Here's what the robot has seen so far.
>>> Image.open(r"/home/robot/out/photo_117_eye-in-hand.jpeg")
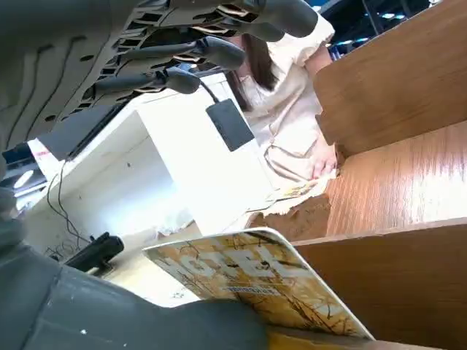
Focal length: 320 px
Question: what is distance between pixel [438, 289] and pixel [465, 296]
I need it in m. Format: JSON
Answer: {"estimate_m": 0.006}

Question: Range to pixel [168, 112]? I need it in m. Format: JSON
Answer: {"estimate_m": 0.486}

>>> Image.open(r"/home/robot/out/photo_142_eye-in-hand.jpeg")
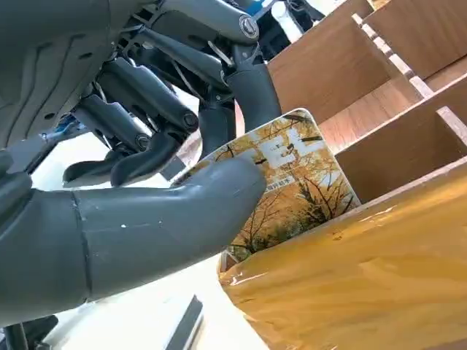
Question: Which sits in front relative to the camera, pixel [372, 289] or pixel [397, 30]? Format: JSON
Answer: {"estimate": "pixel [372, 289]"}

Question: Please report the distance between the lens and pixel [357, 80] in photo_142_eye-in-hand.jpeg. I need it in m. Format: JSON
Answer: {"estimate_m": 0.221}

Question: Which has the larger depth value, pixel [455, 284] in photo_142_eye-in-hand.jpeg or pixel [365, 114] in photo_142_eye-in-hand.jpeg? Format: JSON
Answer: {"estimate": "pixel [365, 114] in photo_142_eye-in-hand.jpeg"}

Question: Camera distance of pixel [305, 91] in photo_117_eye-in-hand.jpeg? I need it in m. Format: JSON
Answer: {"estimate_m": 0.777}

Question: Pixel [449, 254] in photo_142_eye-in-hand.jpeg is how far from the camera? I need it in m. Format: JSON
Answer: {"estimate_m": 0.095}

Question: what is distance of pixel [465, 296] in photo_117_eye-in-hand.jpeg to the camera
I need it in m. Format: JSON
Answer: {"estimate_m": 0.079}

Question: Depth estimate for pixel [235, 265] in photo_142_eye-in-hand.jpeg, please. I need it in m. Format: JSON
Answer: {"estimate_m": 0.130}

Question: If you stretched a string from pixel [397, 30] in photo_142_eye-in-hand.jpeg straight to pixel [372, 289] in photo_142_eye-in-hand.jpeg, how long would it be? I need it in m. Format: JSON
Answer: {"estimate_m": 0.153}

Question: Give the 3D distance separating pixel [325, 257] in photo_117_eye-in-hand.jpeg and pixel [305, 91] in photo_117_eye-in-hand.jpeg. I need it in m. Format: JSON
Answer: {"estimate_m": 0.731}

